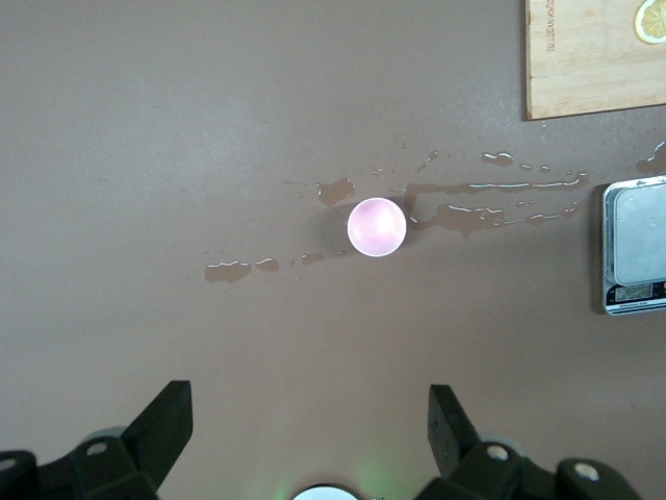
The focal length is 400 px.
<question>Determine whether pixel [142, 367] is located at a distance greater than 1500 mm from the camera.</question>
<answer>no</answer>
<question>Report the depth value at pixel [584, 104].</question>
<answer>~55.4 cm</answer>
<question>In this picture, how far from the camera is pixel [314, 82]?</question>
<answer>~56.4 cm</answer>
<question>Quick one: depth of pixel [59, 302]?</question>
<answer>~64.1 cm</answer>
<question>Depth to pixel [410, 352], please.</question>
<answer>~65.5 cm</answer>
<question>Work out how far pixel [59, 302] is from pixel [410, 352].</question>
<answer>~57.0 cm</answer>
